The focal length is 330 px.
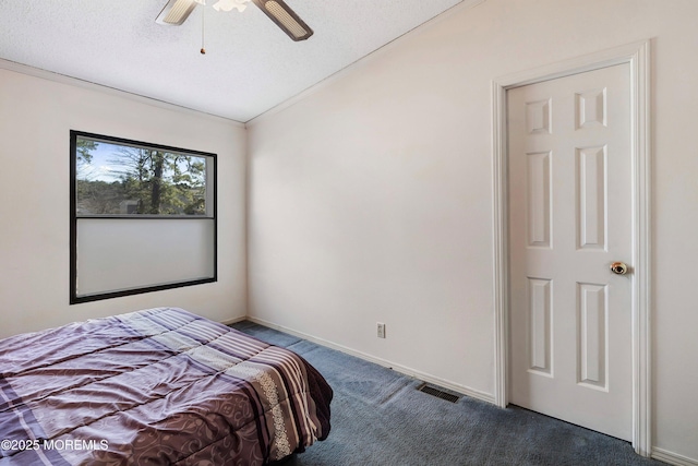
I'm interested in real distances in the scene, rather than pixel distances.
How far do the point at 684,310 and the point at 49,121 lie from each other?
4.39 meters

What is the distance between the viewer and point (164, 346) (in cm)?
173

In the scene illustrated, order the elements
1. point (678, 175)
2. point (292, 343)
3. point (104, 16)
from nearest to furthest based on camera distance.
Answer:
point (678, 175)
point (104, 16)
point (292, 343)

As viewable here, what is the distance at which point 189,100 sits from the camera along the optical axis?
3328 mm

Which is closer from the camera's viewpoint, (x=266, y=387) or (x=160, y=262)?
(x=266, y=387)

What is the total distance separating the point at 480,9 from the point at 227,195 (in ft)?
10.0

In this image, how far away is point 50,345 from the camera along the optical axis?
1724 millimetres

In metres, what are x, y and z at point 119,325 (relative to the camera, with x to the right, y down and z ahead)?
(-1.43, 0.58, 2.04)

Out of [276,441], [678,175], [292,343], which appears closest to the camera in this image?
[276,441]

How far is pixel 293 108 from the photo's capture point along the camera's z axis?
343 cm

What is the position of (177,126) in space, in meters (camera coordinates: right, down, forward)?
(-1.81, -1.12, 3.45)

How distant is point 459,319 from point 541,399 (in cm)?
66

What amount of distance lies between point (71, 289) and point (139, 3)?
232 cm

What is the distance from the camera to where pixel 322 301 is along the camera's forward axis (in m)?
3.21

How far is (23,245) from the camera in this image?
8.44 feet

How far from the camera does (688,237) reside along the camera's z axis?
157 cm

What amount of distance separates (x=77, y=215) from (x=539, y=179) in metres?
3.63

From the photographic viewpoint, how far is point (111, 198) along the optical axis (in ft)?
10.1

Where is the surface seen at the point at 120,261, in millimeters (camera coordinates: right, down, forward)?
(-2183, 271, 3133)

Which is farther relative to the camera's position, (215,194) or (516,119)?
(215,194)

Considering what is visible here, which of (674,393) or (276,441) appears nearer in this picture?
(276,441)

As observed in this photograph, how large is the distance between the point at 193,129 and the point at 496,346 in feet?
11.7

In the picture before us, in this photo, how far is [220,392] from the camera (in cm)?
127
